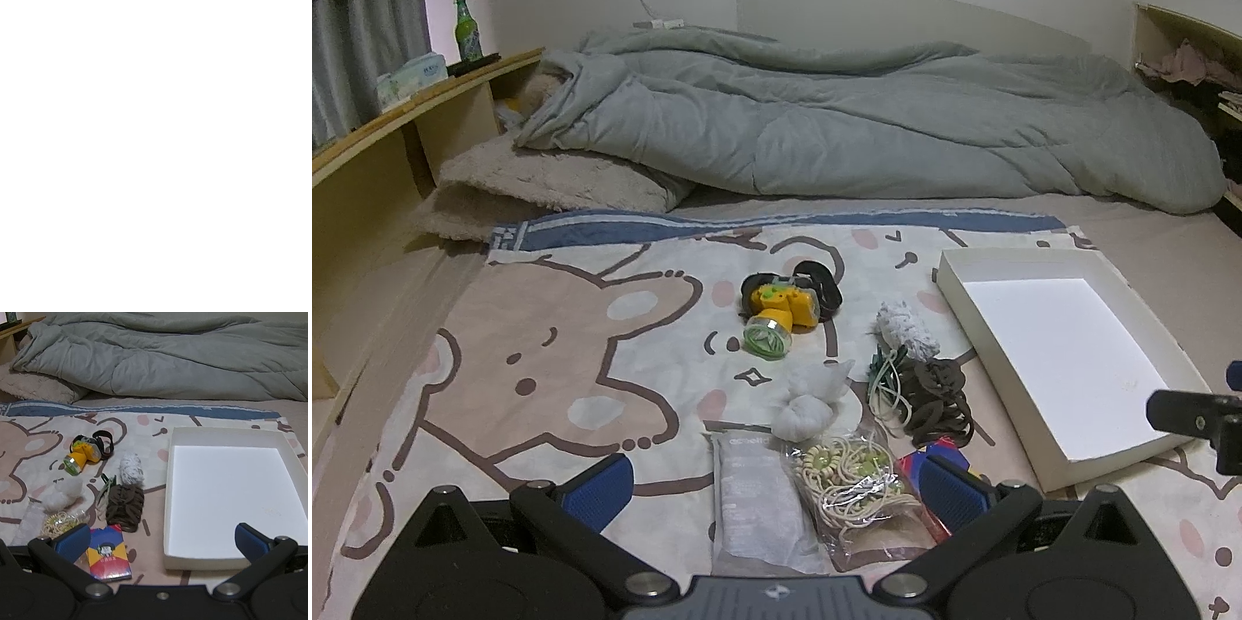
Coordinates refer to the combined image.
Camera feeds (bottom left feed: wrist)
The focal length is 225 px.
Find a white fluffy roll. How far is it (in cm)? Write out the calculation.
Pixel: (131, 468)
Edge pixels: (119, 472), (142, 468)
Size in the image = sqrt((142 - 119)^2 + (472 - 468)^2) = 23 px
Actual size ≈ 4.6 cm
Distance from the camera = focal length * actual size / size in the image = 225 * 4.6 / 23 = 45.0 cm
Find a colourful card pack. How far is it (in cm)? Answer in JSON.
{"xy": [108, 554], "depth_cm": 32.0}
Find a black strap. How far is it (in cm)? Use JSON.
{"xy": [109, 449], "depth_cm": 54.7}
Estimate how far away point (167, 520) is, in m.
0.342
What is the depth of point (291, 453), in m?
0.449
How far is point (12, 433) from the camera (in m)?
0.593
